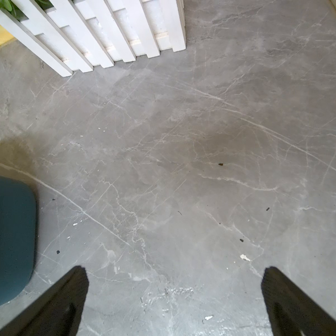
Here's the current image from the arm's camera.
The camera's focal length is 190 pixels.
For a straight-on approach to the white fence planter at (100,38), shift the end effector 96 mm left and 120 mm up.
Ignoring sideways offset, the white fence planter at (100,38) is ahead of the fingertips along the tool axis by 232 mm.
